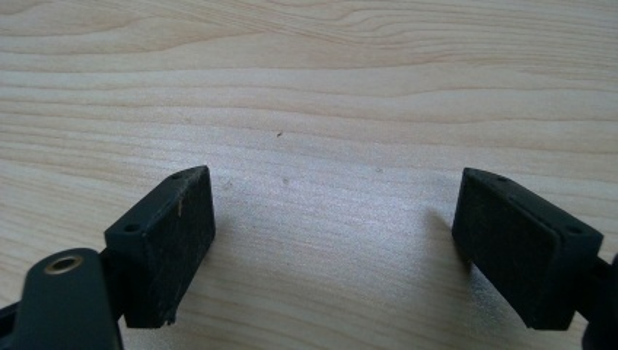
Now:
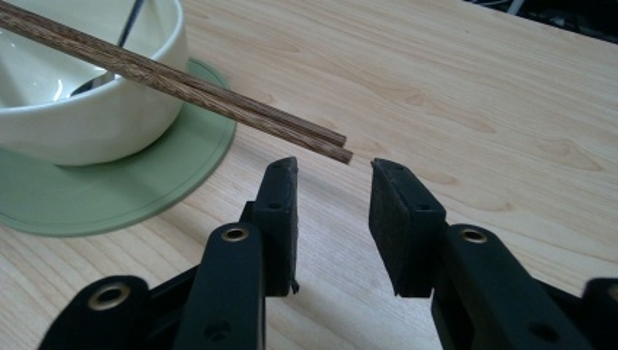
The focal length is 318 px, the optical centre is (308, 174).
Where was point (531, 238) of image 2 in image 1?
out of view
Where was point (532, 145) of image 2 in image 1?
out of view
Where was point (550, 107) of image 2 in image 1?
out of view
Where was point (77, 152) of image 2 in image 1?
out of view
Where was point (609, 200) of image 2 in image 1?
out of view
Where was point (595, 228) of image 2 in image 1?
out of view
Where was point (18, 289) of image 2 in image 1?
out of view
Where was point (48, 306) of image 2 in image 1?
out of view
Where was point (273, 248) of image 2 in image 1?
on the gripper
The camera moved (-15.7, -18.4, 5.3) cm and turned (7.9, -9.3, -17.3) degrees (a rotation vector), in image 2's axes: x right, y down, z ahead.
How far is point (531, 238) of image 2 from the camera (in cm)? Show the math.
Same point in image 1: out of view, so can't triangulate
Depth by eye ≈ 17.3 cm
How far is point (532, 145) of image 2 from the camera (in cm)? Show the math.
Same point in image 1: out of view, so can't triangulate
Depth by eye ≈ 21.3 cm
